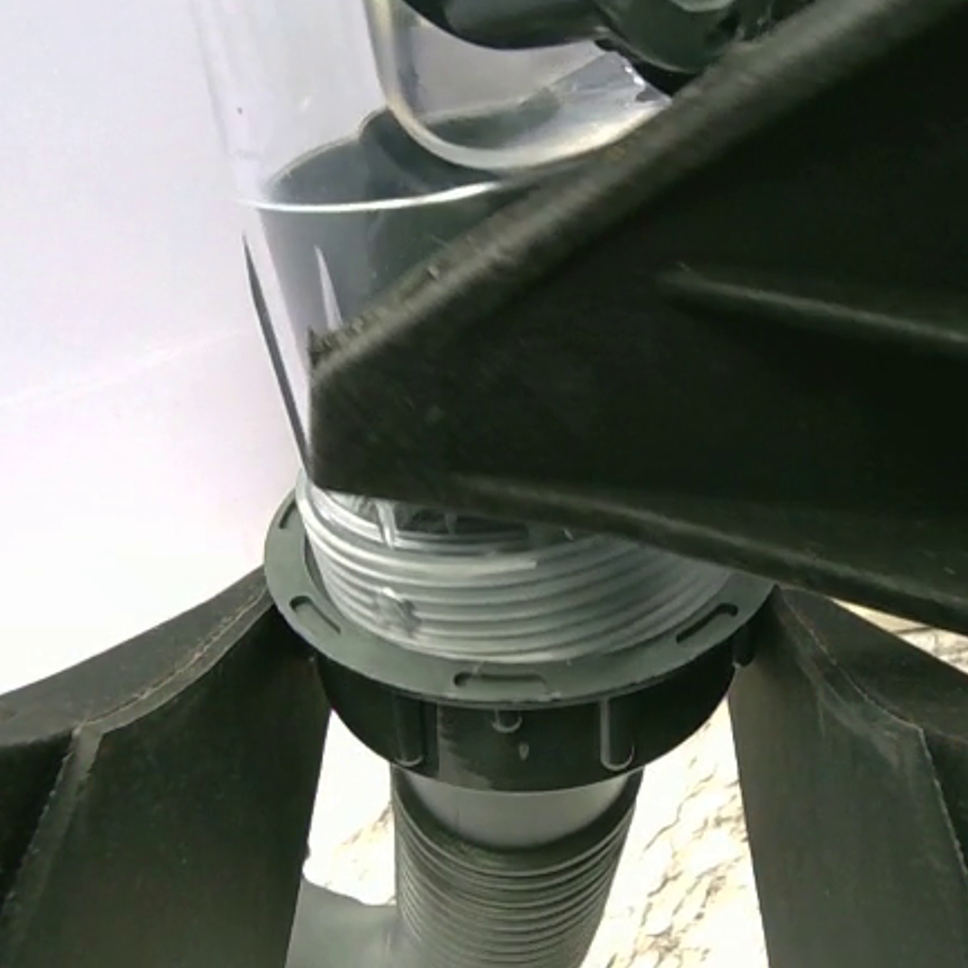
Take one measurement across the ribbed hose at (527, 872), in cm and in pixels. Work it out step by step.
Real size: about 3.3 cm
Endpoints: (396, 871), (614, 873)
Size in pixels = sqrt((614 - 396)^2 + (873 - 871)^2) = 218 px
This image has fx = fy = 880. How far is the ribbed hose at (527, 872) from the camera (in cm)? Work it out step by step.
Depth = focal length * real size / size in pixels = 880 * 3.3 / 218 = 13.3 cm
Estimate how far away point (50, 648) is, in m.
0.647
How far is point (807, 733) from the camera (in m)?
0.091
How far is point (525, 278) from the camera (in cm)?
7.0
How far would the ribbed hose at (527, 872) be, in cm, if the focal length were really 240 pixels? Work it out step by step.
Depth = focal length * real size / size in pixels = 240 * 3.3 / 218 = 3.6 cm
